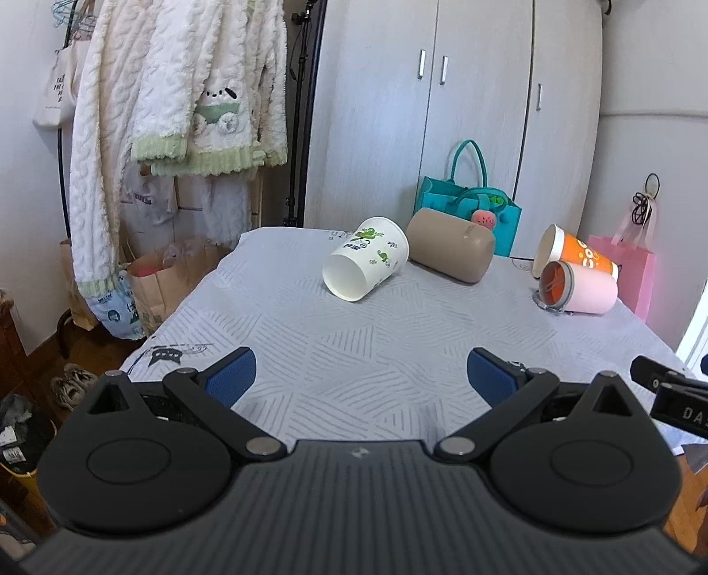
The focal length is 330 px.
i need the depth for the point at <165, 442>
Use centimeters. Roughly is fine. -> 5 centimeters
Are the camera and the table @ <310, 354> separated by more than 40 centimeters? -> no
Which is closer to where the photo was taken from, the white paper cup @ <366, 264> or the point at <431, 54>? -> the white paper cup @ <366, 264>
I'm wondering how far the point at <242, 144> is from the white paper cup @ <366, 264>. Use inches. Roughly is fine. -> 20 inches
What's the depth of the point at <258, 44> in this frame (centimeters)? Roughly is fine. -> 68 centimeters
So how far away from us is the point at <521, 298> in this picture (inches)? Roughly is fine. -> 15 inches
